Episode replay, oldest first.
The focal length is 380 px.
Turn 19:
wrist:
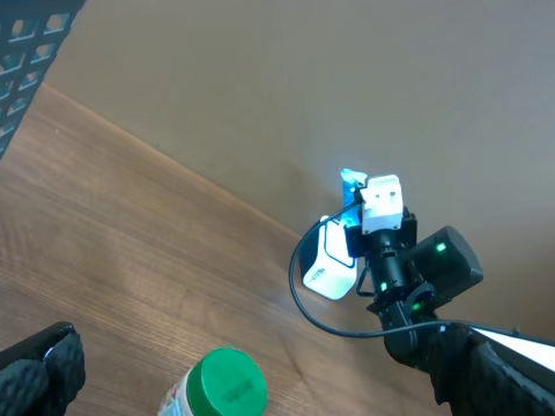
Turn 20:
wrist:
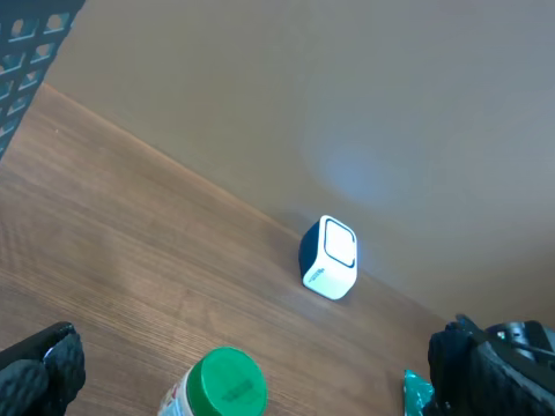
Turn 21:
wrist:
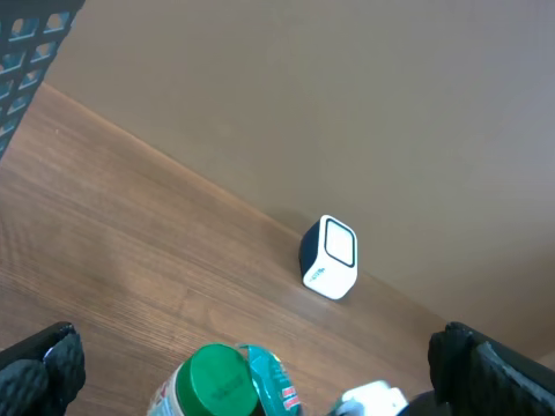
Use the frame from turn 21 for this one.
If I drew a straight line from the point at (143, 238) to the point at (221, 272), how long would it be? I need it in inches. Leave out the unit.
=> 4.7
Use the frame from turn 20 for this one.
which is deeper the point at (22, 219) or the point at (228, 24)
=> point at (228, 24)
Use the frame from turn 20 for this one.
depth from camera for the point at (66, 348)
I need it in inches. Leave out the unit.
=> 3.4
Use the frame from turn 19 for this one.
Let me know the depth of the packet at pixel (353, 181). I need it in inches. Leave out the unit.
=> 21.2
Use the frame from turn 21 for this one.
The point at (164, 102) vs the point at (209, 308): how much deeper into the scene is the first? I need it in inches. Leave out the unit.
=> 6.1
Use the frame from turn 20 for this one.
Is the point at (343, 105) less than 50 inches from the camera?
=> Yes
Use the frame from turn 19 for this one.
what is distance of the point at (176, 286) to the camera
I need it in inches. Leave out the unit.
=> 18.3
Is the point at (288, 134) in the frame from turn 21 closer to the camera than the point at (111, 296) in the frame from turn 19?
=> No
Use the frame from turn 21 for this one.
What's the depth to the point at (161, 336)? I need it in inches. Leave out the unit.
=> 15.6
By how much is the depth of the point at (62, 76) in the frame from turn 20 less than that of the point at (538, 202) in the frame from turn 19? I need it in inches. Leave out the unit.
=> 5.3
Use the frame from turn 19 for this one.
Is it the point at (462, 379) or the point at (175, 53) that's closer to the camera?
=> point at (462, 379)
